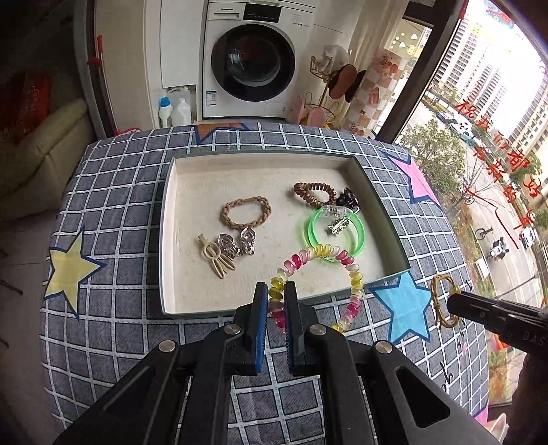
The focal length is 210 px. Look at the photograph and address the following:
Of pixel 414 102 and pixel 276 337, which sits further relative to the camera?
pixel 414 102

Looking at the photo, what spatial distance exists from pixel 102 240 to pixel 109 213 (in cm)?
4.3

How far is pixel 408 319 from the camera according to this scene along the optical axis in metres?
0.23

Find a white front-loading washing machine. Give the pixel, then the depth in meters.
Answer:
[252,58], 0.845 meters

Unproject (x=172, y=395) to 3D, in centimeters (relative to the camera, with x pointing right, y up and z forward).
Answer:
(-3.4, -5.4, 4.9)

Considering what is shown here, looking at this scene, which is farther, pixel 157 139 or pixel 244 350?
pixel 157 139

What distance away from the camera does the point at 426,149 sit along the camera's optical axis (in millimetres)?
1037

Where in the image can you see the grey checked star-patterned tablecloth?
(113, 192)

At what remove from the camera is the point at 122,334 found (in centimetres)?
16.4

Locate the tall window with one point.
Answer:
(486,144)

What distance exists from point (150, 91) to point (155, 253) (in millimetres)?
1009

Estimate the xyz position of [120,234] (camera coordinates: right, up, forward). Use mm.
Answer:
(-200, -1, 217)

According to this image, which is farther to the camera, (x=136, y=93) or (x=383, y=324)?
(x=136, y=93)

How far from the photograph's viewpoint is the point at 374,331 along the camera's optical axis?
218 millimetres

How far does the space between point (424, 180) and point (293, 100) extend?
1142 mm

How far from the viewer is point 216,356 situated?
0.207ft

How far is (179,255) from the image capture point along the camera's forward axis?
221 mm

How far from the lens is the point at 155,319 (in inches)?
7.19

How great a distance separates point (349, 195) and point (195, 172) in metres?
0.23

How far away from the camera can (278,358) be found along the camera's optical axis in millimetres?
188
